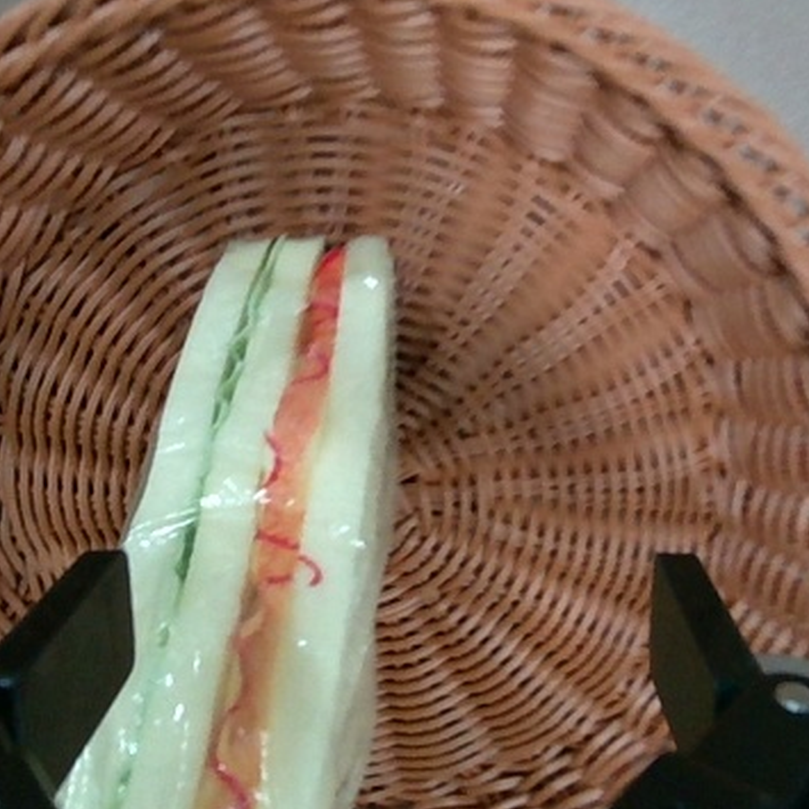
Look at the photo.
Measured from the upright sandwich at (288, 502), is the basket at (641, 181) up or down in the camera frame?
up
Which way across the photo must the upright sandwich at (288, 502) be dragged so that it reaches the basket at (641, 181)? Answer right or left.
right
